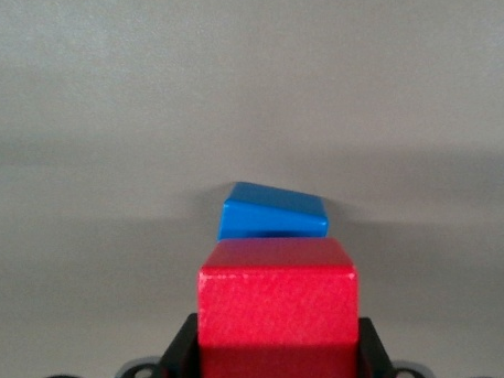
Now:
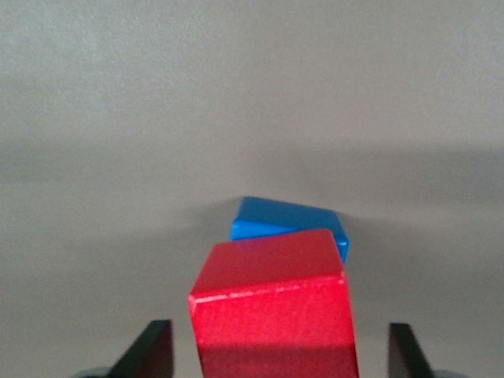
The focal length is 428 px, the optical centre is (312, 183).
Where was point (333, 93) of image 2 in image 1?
[319, 88]
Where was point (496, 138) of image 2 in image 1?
[469, 131]
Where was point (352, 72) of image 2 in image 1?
[336, 69]
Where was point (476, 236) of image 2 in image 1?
[450, 222]
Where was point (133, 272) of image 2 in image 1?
[135, 250]
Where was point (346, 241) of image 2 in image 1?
[327, 222]
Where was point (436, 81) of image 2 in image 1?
[413, 78]
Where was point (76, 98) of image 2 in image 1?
[85, 90]
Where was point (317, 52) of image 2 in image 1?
[304, 50]
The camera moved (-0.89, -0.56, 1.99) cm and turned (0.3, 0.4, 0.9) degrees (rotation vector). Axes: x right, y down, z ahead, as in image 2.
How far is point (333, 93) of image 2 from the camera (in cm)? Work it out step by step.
Match in image 1: (319, 88)
Lens distortion: small
Without the rotation = (319, 88) rotated by (-0.3, -0.4, -0.9) degrees = (315, 90)
Disparity in x = 315 − 333 = -18 px
Pixels from centre = 315 − 312 = 3 px
Depth = (focal length × move right − pixels from centre × move ahead) ÷ disparity = (428 × (-0.89) − 3 × 1.99) ÷ (-18) = (-380.92 − 5.97) ÷ (-18) = -386.89 ÷ (-18) = 21.5 cm
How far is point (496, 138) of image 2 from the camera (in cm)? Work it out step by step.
Match in image 1: (469, 131)
Lens distortion: small
Without the rotation = (469, 131) rotated by (-0.3, -0.4, -0.9) degrees = (465, 131)
Disparity in x = 465 − 496 = -31 px
Pixels from centre = 465 − 312 = 153 px
Depth = (focal length × move right − pixels from centre × move ahead) ÷ disparity = (428 × (-0.89) − 153 × 1.99) ÷ (-31) = (-380.92 − 304.47) ÷ (-31) = -685.39 ÷ (-31) = 22.1 cm
